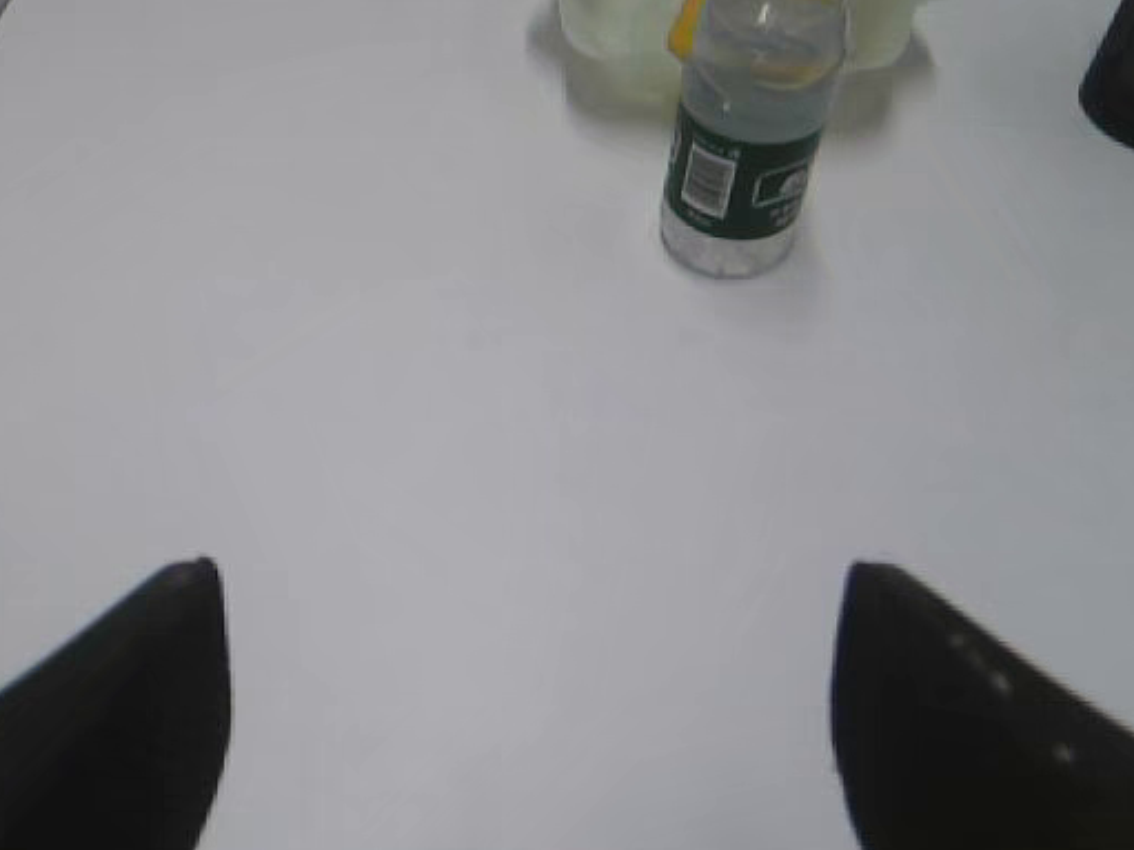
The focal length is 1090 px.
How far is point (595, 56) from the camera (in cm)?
51.2
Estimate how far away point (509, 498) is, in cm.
40.0
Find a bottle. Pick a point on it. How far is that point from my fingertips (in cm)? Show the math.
Where the fingertips would meet: pixel (526, 670), depth: about 12.0 cm
Bottle: pixel (771, 41), depth: about 39.1 cm
Forward = object depth - fingertip depth = 39.1 - 12.0 = 27.1 cm
Right of the fingertips: about 9.4 cm
Down from the fingertips: about -14.5 cm
Distance = sqrt(forward^2 + right^2 + down^2) = sqrt(27.1^2 + 9.4^2 + (-14.5)^2) = 32.1 cm
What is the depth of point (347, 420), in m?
0.423
